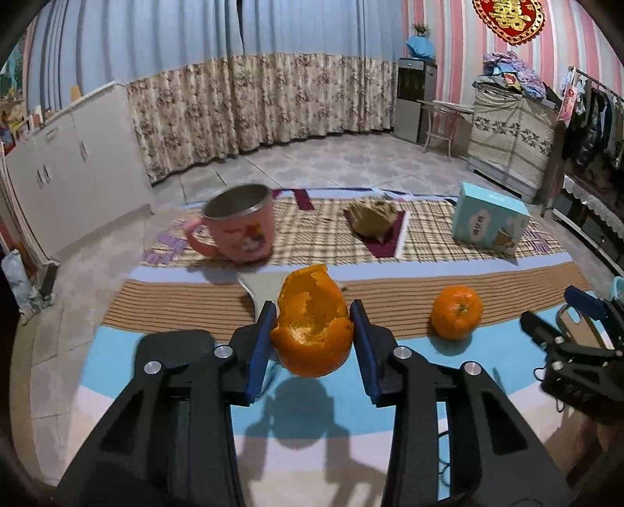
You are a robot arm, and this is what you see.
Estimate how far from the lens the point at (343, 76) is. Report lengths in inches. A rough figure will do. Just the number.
82
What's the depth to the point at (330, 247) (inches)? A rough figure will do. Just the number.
11
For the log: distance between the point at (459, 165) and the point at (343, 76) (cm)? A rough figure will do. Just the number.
151
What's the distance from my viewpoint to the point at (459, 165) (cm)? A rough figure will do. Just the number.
193
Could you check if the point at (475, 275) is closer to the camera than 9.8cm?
No.
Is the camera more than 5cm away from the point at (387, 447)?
Yes.
